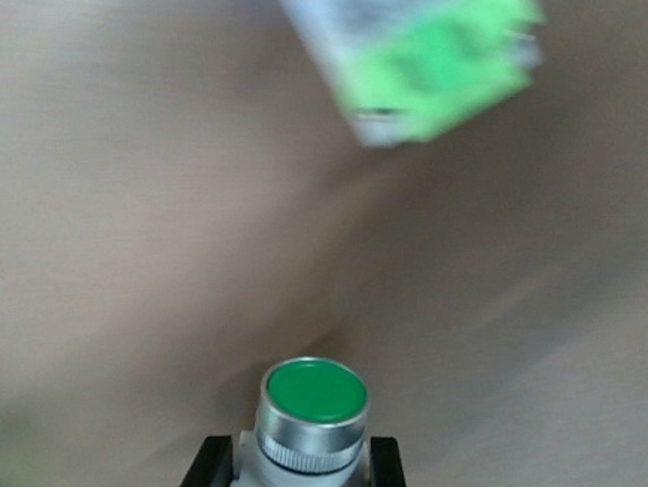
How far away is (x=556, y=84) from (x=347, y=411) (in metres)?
0.092

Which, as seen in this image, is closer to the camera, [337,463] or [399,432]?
[337,463]

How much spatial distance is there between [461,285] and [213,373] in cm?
7.3

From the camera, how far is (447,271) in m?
0.155

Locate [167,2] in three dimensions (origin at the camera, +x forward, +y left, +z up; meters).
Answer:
(0.126, 0.034, 0.052)

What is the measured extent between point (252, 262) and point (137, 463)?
0.248ft

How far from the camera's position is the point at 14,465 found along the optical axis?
0.171m

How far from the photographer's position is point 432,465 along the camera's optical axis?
180 mm

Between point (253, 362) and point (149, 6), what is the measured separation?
0.308ft

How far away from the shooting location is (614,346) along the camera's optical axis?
0.167 m

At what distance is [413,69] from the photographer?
10.8 cm

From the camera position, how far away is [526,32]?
0.436 feet

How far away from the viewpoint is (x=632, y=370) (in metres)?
0.171

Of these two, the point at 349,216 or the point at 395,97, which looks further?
the point at 349,216

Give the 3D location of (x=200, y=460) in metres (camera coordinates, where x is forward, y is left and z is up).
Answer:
(0.144, 0.031, -0.055)

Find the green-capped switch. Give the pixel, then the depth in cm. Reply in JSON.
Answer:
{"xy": [313, 402], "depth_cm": 13.2}

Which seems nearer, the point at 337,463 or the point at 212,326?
the point at 337,463

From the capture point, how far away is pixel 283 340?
0.160 metres
